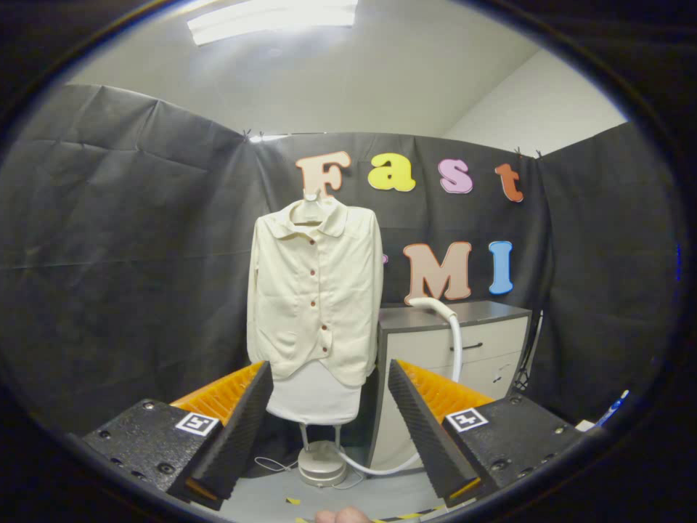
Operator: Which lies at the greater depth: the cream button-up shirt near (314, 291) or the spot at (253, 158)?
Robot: The spot at (253, 158) is farther.
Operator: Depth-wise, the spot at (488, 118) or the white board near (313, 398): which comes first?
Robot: The white board near (313, 398) is closer to the camera.
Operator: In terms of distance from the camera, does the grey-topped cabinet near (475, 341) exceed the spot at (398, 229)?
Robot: nope
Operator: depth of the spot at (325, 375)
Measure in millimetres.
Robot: Roughly 633 millimetres from the viewpoint.
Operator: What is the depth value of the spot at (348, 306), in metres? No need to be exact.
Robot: 0.67 metres.
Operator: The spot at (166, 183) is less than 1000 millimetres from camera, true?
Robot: yep
